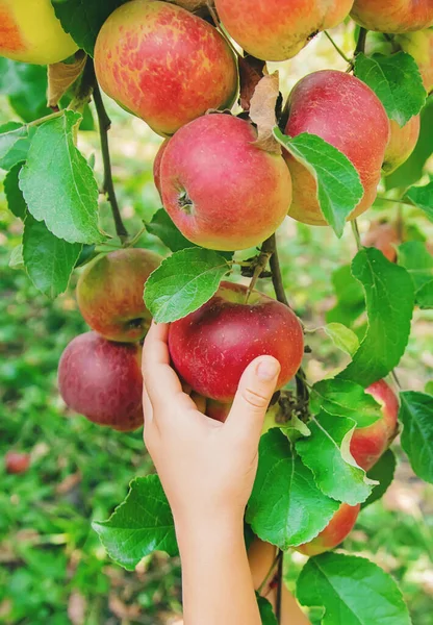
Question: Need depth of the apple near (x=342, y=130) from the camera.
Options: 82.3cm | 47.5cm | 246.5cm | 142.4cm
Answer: 47.5cm

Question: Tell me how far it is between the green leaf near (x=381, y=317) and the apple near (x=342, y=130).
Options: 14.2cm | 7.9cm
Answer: 14.2cm

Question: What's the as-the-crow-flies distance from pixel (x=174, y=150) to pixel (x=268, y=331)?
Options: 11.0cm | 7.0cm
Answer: 11.0cm

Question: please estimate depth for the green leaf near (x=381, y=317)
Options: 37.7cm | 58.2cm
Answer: 58.2cm

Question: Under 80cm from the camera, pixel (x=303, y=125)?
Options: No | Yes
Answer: Yes

